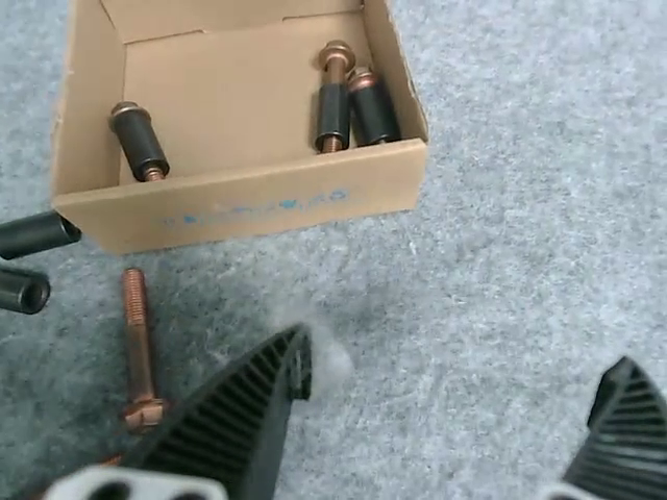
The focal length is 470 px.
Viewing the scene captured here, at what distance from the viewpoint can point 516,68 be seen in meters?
0.277

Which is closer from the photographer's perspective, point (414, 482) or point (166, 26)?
point (414, 482)

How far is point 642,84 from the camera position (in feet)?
0.878

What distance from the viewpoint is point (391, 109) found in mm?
242

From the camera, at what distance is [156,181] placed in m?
0.190

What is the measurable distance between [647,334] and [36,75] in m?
0.356

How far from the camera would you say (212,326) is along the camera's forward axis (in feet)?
0.705

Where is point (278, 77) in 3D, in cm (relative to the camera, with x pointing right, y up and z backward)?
(-3.9, 10.2, -27.7)

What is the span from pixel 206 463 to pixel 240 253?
0.511 feet

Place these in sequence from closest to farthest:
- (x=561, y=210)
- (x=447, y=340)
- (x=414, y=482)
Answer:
(x=414, y=482) → (x=447, y=340) → (x=561, y=210)

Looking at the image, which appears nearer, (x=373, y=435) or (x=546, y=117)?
(x=373, y=435)

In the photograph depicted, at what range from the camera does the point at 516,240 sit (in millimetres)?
228

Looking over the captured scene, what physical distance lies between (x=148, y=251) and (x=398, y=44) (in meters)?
0.156

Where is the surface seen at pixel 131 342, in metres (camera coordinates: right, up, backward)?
(-0.093, -0.040, -0.206)

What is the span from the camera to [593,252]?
224 mm

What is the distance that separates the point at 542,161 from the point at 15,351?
270mm

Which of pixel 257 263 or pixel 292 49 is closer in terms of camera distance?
pixel 257 263

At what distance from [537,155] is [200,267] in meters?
0.182

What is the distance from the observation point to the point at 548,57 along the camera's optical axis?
0.918 ft

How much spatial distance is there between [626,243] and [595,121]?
7.4 centimetres

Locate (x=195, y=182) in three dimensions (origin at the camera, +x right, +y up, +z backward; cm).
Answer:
(-6.0, 2.7, -18.9)

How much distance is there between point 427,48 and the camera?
0.287 metres

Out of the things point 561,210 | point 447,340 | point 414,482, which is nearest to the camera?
point 414,482
